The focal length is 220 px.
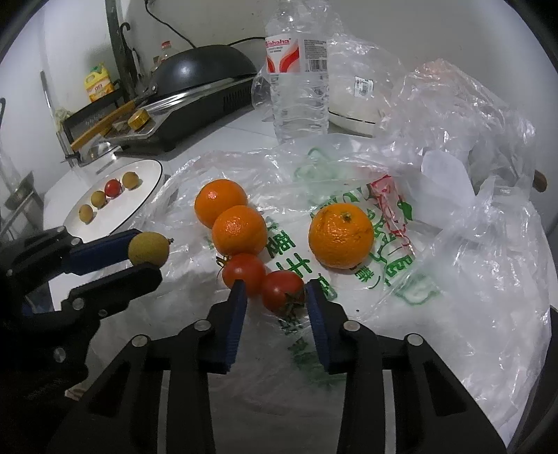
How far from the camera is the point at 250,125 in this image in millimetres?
372

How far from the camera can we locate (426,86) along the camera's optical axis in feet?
0.372

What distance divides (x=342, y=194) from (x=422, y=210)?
0.239ft

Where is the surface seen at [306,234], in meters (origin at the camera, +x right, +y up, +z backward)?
(0.024, -0.005, -0.172)

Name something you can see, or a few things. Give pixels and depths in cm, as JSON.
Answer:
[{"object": "tomato", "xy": [283, 291], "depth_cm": 11.5}]

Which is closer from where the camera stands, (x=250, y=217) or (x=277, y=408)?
(x=277, y=408)

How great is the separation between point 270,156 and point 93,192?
0.285m

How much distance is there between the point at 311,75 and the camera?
182 mm

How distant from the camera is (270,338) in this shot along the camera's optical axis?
11.8 cm

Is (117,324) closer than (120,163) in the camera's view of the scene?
Yes

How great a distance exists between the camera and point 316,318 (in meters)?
0.089

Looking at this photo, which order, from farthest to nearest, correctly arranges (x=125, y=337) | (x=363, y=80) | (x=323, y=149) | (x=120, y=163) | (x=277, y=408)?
(x=120, y=163)
(x=363, y=80)
(x=323, y=149)
(x=125, y=337)
(x=277, y=408)

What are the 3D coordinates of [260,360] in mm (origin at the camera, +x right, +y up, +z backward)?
(-9, -77, -108)

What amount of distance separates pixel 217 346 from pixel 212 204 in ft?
0.367

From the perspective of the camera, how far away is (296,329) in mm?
120

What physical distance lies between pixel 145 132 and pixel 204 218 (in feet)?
0.753

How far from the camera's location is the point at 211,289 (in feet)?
0.478

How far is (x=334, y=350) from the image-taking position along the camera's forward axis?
0.068 m
